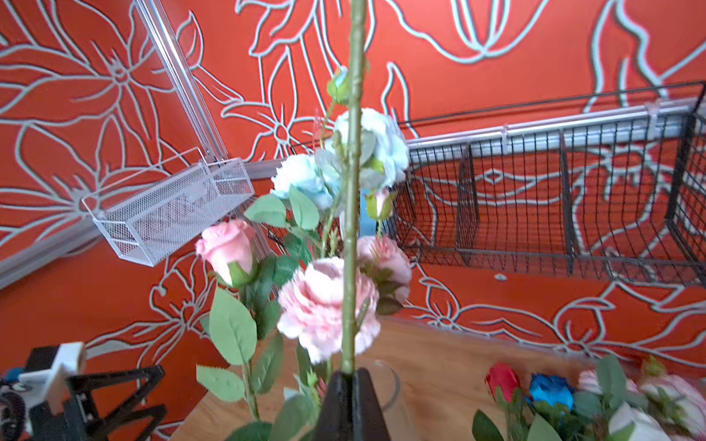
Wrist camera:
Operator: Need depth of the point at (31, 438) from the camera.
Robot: 270 mm
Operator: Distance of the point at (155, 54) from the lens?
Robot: 639 mm
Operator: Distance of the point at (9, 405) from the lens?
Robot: 285 mm
